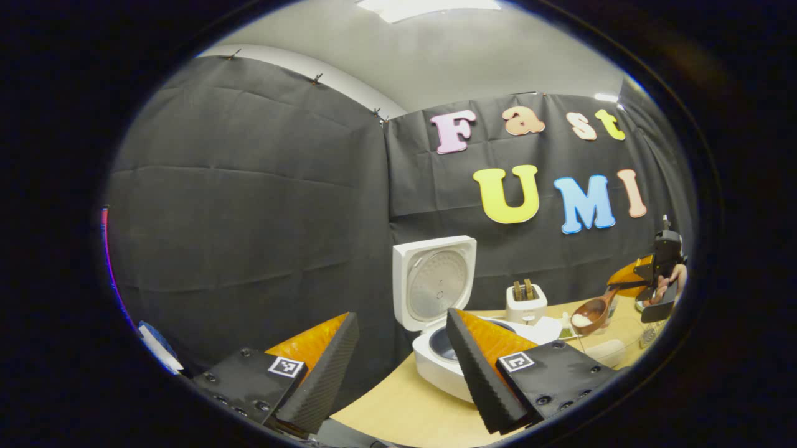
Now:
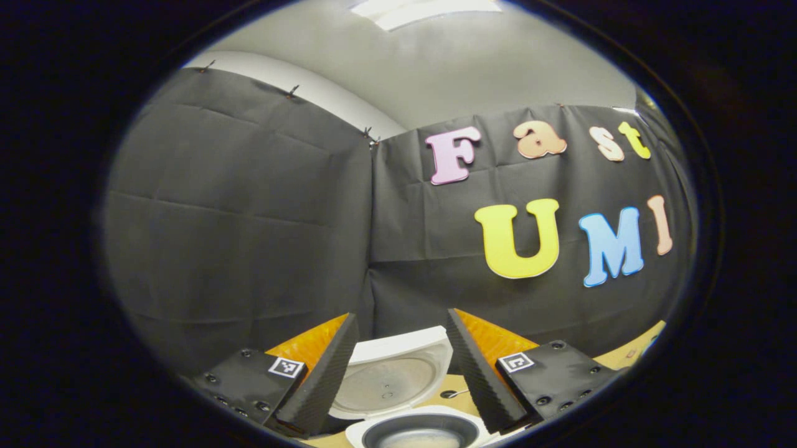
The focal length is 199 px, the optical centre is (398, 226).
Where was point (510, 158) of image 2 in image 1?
[500, 135]
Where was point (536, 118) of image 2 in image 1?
[521, 104]
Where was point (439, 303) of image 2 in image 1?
hidden
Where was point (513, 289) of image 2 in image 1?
[506, 232]
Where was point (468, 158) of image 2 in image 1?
[466, 134]
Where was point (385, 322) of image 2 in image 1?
hidden
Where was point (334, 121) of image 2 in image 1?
[350, 102]
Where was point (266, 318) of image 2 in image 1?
[315, 264]
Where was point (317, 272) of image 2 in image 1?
[352, 224]
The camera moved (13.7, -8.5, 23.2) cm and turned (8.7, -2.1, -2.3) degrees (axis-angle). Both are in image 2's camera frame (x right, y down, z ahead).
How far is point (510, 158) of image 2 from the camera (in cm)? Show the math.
Match in image 1: (500, 135)
Lens distortion: too large to triangulate
Depth by eye ≈ 80.1 cm
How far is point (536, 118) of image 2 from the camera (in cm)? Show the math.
Match in image 1: (521, 104)
Lens distortion: too large to triangulate
Depth by eye ≈ 75.2 cm
